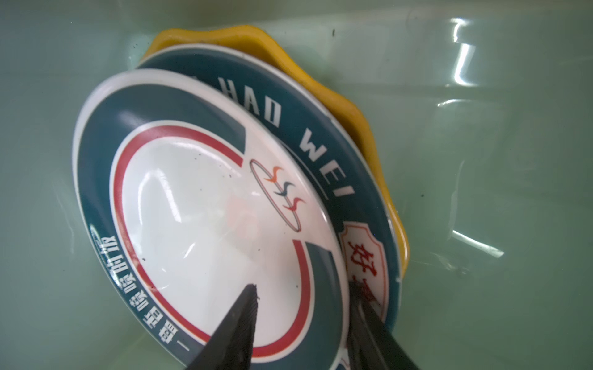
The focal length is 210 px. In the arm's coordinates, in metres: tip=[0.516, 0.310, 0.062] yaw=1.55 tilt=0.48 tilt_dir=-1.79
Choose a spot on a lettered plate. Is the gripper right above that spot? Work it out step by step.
Lettered plate: at (207, 217)
Going straight down, the gripper lands at: (297, 294)
Error right in the picture ≈ -0.055 m
Error up in the picture ≈ 0.021 m
Picture right, in the arm's axes = (cos(yaw), sin(yaw)) = (cos(1.55), sin(1.55)) = (0.021, 1.000)
Picture up, in the arm's axes = (-sin(yaw), cos(yaw)) = (-1.000, 0.021)
Move = error right × picture right + error up × picture up = -0.055 × (0.021, 1.000) + 0.021 × (-1.000, 0.021) = (-0.022, -0.055) m
New position = tip + move = (0.516, 0.310) + (-0.022, -0.055) = (0.494, 0.255) m
Length of the move = √((-0.022)² + (-0.055)²) = 0.059 m
Lined up (within 0.02 m)? 0.059 ≥ 0.02, so no
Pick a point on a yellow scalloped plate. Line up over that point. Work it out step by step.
Yellow scalloped plate: at (246, 39)
Going straight down, the gripper lands at: (297, 294)
Error right in the picture ≈ -0.029 m
Error up in the picture ≈ 0.097 m
Picture right, in the arm's axes = (cos(yaw), sin(yaw)) = (cos(1.55), sin(1.55)) = (0.021, 1.000)
Picture up, in the arm's axes = (-sin(yaw), cos(yaw)) = (-1.000, 0.021)
Move = error right × picture right + error up × picture up = -0.029 × (0.021, 1.000) + 0.097 × (-1.000, 0.021) = (-0.098, -0.027) m
New position = tip + move = (0.516, 0.310) + (-0.098, -0.027) = (0.418, 0.283) m
Length of the move = √((-0.098)² + (-0.027)²) = 0.102 m
Lined up to begin with (within 0.02 m)? 0.102 ≥ 0.02, so no
